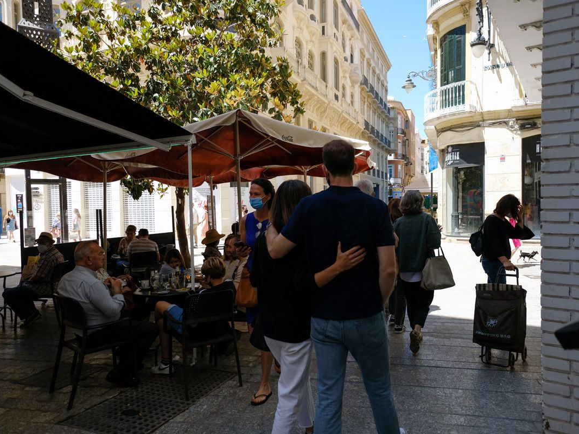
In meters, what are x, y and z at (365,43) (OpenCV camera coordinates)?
(7.02, -16.08, 42.66)

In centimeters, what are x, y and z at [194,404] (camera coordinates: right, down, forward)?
(-81, 159, 393)

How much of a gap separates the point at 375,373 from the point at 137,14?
10.4 m

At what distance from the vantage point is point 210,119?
5.40 meters

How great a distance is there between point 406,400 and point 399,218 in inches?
86.2

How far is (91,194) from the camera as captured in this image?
79.0 feet

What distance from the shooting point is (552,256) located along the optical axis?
2.91 meters

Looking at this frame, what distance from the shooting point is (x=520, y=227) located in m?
5.47

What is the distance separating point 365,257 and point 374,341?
1.54ft

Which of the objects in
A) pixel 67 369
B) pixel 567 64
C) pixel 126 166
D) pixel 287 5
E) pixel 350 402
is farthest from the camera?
pixel 287 5

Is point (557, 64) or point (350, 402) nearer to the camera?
point (557, 64)

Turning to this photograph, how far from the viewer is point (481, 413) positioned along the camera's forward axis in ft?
11.9

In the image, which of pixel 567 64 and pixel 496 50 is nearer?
pixel 567 64

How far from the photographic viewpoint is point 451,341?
5.56m

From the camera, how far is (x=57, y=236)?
21110 mm

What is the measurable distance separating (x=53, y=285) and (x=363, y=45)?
130ft

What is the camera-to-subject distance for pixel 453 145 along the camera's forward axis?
1975 centimetres

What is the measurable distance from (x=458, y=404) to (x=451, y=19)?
19.3 m

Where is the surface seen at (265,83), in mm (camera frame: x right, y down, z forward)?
(-607, -3387, 11756)

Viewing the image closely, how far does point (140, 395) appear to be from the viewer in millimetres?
4168

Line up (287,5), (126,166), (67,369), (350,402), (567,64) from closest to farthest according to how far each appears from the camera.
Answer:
(567,64)
(350,402)
(67,369)
(126,166)
(287,5)

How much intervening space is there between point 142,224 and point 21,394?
19898mm

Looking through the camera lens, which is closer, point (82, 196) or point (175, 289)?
point (175, 289)
